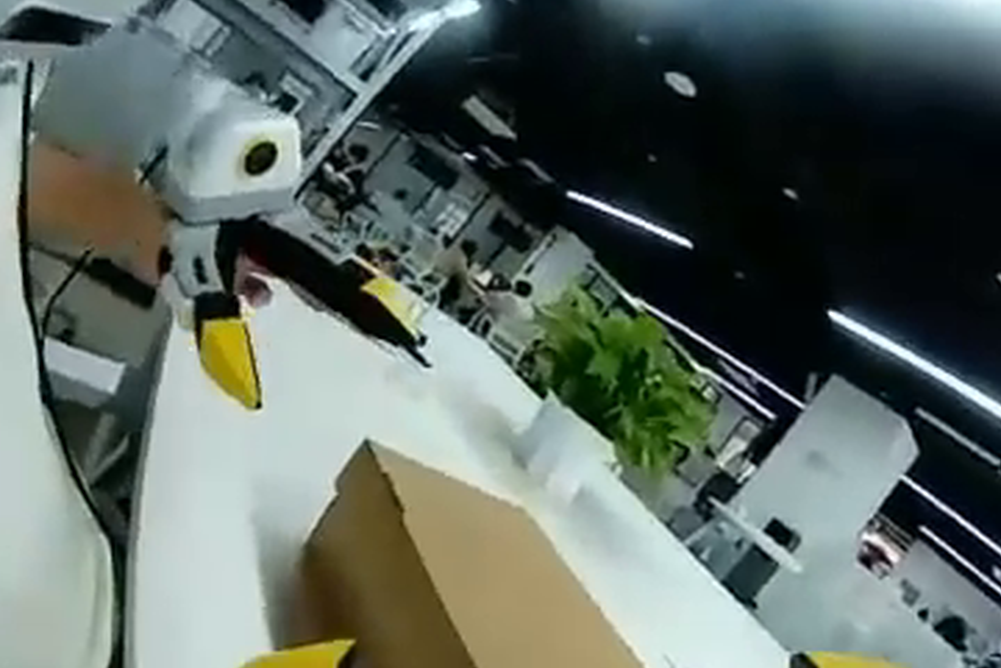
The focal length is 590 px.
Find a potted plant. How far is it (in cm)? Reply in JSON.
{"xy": [627, 399], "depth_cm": 91.0}
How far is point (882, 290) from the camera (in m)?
3.37
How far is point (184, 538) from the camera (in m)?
0.28
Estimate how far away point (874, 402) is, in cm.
493.9
